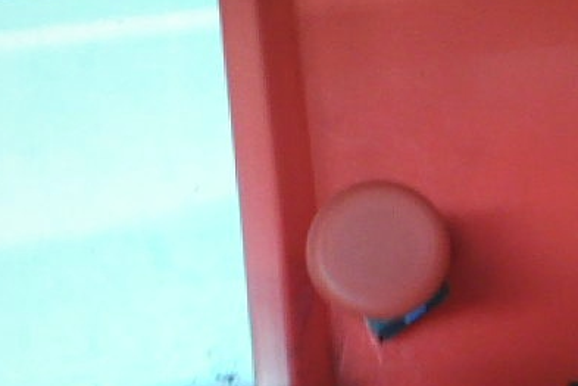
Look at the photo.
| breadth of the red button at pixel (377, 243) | 0.04 meters |
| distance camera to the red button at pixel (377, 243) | 0.19 meters |
